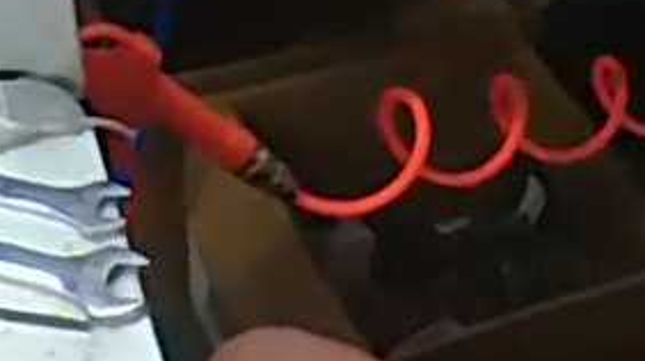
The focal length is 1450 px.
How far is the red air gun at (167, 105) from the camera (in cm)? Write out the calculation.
Edges: (84, 82), (294, 180)
Real size ≈ 12.6 cm
Size in the image = √((294 − 84)² + (180 − 82)²) = 232 px
Depth = focal length × real size ÷ size in the image = 1450 × 12.6 ÷ 232 = 78.8 cm
